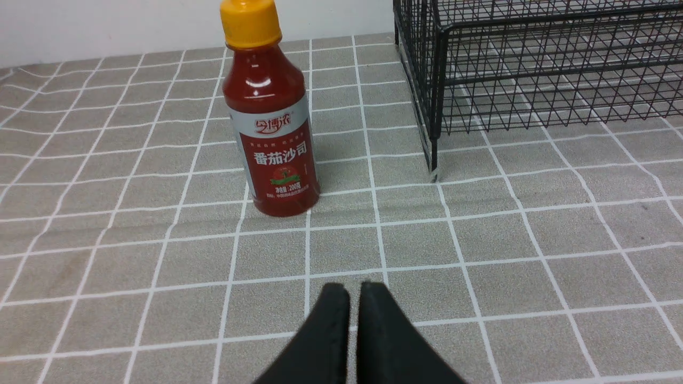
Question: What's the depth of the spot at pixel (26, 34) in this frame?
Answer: 54.8 cm

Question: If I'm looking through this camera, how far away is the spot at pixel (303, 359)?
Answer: 8.0 cm

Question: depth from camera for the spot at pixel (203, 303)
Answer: 29.0 cm

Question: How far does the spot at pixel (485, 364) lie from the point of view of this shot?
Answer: 24.9 cm

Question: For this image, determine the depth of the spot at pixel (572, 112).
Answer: 41.2 cm

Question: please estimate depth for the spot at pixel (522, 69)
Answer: 47.1 cm

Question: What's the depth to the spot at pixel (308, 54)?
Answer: 53.5 cm

